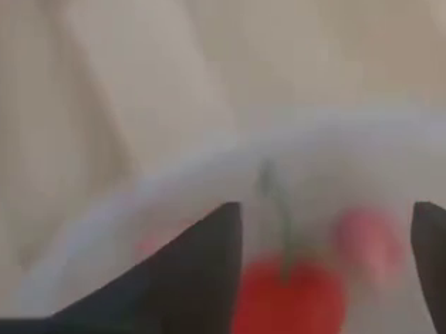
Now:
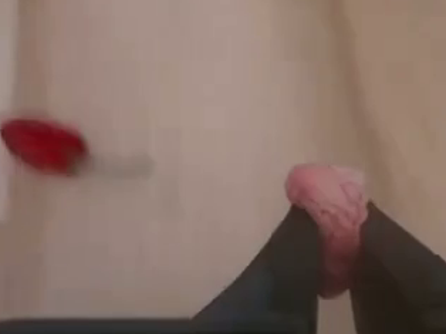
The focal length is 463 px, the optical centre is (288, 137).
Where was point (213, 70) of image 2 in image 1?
out of view
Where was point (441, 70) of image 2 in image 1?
out of view
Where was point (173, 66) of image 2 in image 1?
out of view
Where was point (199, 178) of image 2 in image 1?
out of view
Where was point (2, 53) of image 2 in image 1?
out of view
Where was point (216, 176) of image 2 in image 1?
out of view
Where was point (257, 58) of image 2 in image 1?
out of view
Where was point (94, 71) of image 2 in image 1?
out of view
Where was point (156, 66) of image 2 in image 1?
out of view
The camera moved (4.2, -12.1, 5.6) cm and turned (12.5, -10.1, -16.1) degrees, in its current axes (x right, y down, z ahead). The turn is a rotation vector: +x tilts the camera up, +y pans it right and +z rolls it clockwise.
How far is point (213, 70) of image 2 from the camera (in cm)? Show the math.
Match in image 1: out of view, so can't triangulate
Estimated depth ≈ 18.6 cm
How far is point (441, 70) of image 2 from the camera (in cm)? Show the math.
Match in image 1: out of view, so can't triangulate
Estimated depth ≈ 18.7 cm
